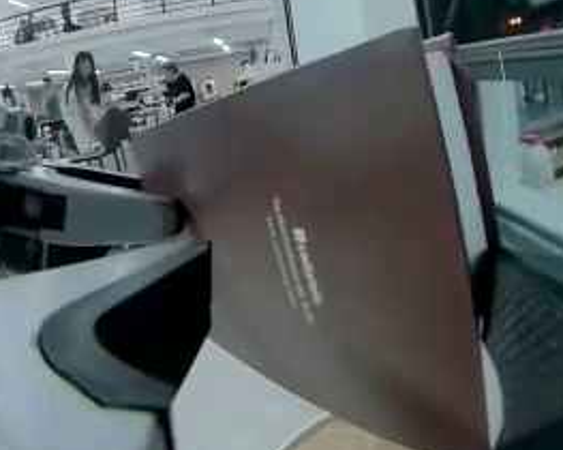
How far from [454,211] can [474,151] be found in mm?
16

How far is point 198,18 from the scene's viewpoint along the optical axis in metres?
6.128

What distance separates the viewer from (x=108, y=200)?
0.164 metres

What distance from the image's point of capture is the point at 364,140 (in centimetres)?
7.5

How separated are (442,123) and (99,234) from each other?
16.9 cm

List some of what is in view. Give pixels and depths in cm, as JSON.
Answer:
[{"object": "book", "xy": [335, 238], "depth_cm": 9.7}]

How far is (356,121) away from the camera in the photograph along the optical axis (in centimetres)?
7.5

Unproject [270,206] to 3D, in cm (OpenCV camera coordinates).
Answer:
(-0.4, -0.6, 11.1)

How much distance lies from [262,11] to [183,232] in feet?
24.818

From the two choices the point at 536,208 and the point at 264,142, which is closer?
the point at 264,142

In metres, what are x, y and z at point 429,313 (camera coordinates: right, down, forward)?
(0.037, 0.025, 0.083)

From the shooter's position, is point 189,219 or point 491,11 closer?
point 189,219

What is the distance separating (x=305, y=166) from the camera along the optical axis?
0.310 feet

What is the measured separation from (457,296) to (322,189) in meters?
0.045

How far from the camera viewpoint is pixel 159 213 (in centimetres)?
17.6

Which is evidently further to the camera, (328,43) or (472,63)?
(328,43)

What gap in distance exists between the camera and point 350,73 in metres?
0.070

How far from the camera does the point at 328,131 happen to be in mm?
83
